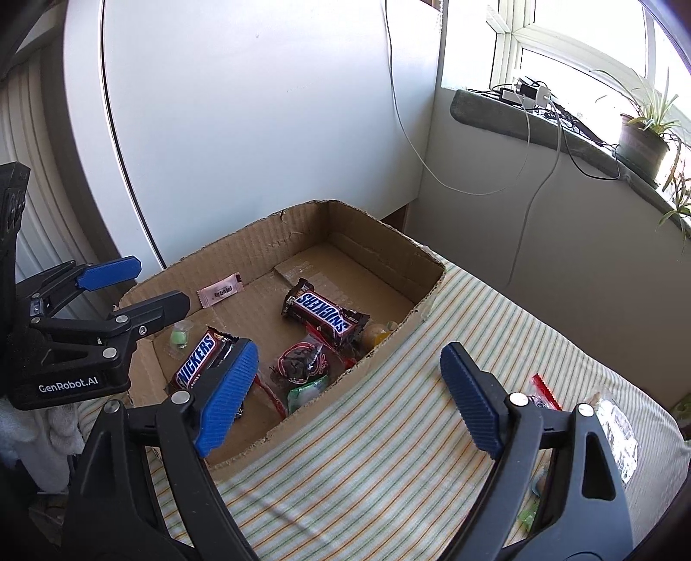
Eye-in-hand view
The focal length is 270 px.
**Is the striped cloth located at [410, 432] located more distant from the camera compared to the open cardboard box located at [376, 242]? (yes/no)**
no

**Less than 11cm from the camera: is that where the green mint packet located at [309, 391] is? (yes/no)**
no

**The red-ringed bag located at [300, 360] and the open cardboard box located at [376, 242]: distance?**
approx. 14.8cm

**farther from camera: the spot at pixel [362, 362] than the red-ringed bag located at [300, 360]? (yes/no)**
no

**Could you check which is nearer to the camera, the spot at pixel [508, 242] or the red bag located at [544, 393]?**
the red bag located at [544, 393]

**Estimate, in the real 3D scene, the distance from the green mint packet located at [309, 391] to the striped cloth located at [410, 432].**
approx. 8.7cm

